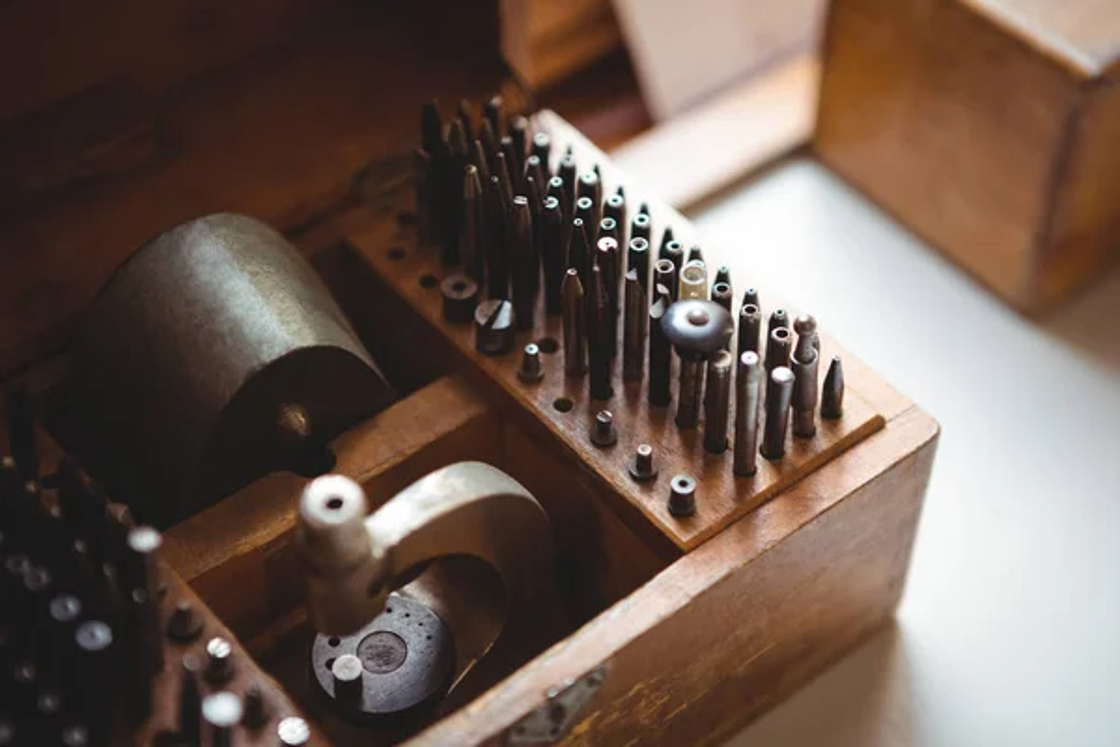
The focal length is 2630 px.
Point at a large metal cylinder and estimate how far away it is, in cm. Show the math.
Pixel: (213, 370)
Endpoints: (75, 452), (329, 295)
Size in pixels = √((329 - 75)² + (452 - 295)²) = 299 px
Actual size ≈ 7.0 cm
Distance from the camera = focal length · actual size / size in pixels = 2630 · 7.0 / 299 = 61.6 cm
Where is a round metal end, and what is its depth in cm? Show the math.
Pixel: (387, 663)
Endpoints: (320, 690), (452, 639)
Size in pixels = √((452 - 320)² + (690 - 639)²) = 142 px
Actual size ≈ 3.3 cm
Distance from the camera = focal length · actual size / size in pixels = 2630 · 3.3 / 142 = 61.1 cm
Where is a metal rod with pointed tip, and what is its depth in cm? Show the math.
Pixel: (598, 338)
Endpoints: (596, 266), (602, 398)
Size in pixels = √((602 - 596)² + (398 - 266)²) = 132 px
Actual size ≈ 3.1 cm
Distance from the camera = focal length · actual size / size in pixels = 2630 · 3.1 / 132 = 61.8 cm
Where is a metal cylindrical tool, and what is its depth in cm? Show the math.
Pixel: (523, 264)
Endpoints: (519, 195), (527, 327)
Size in pixels = √((527 - 519)² + (327 - 195)²) = 132 px
Actual size ≈ 3.2 cm
Distance from the camera = focal length · actual size / size in pixels = 2630 · 3.2 / 132 = 63.8 cm
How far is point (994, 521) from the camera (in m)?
0.690
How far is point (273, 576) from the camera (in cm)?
61.1
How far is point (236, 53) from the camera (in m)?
0.714
